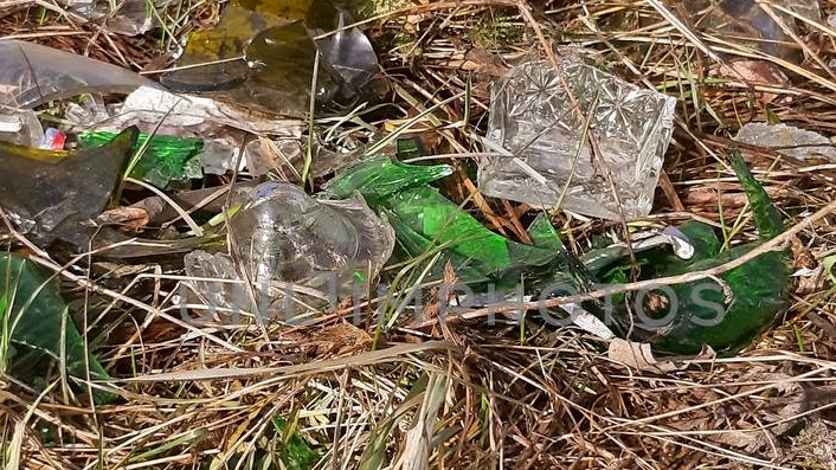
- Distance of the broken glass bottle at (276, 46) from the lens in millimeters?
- 700 mm.
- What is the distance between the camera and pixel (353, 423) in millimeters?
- 588 mm.
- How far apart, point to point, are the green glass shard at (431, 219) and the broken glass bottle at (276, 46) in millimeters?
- 102 mm.
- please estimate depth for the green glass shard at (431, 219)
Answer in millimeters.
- 662 mm.
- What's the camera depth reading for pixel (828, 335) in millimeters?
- 627 mm.
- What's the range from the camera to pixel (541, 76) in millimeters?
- 704 mm.
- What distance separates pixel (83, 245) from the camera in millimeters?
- 646 mm.
